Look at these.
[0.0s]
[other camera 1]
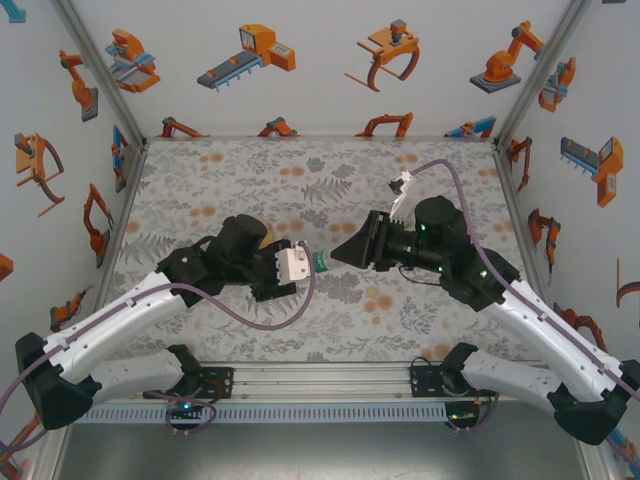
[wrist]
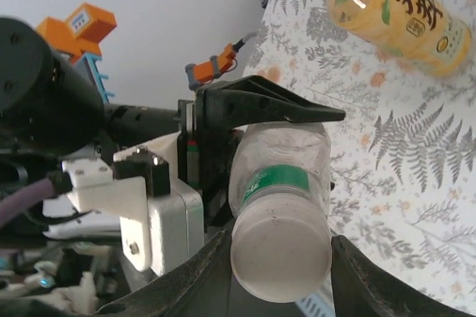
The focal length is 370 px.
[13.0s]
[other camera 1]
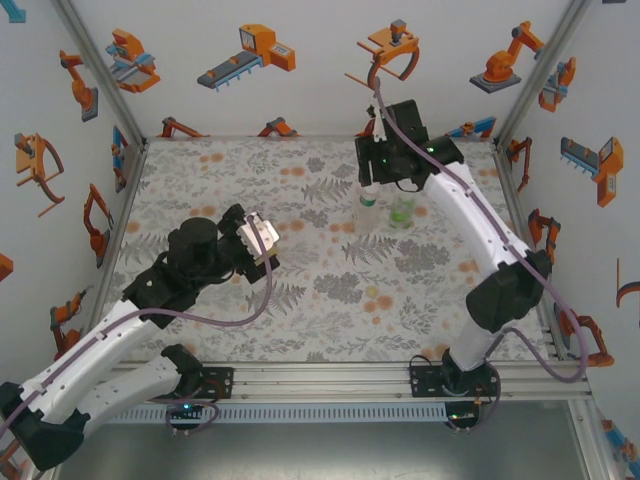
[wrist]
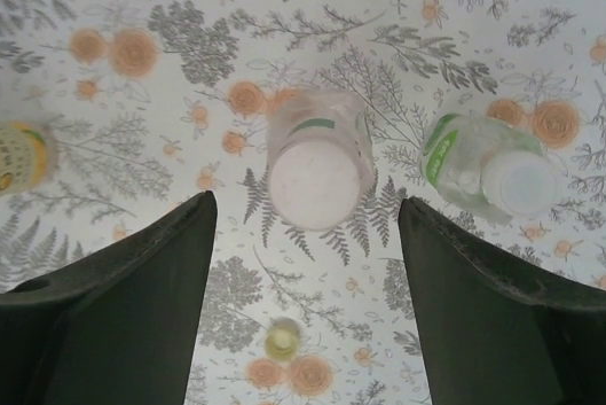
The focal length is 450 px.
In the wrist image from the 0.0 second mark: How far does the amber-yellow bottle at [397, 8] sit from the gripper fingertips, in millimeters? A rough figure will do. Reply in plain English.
roughly 249mm
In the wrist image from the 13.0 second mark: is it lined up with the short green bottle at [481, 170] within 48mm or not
no
